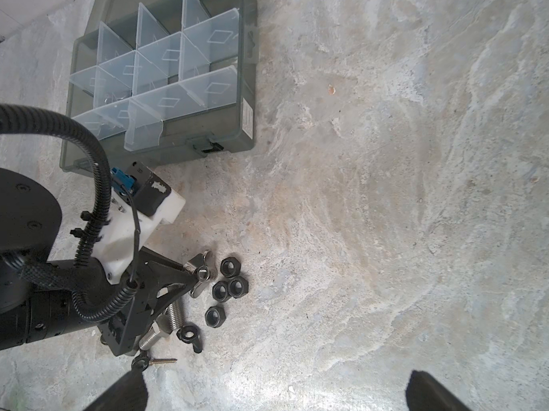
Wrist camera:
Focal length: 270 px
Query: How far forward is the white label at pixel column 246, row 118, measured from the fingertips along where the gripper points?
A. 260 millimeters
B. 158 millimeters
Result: A. 260 millimeters
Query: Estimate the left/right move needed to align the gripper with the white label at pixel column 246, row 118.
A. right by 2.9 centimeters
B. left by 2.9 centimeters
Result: B. left by 2.9 centimeters
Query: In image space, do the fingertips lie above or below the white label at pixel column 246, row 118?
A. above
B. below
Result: B. below
